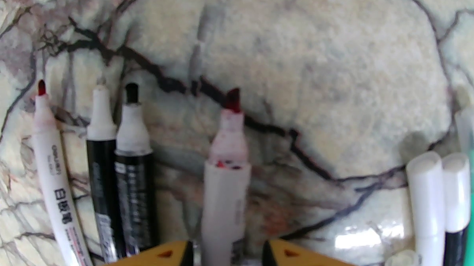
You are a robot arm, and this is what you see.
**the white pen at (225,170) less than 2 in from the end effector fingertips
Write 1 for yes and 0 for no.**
1

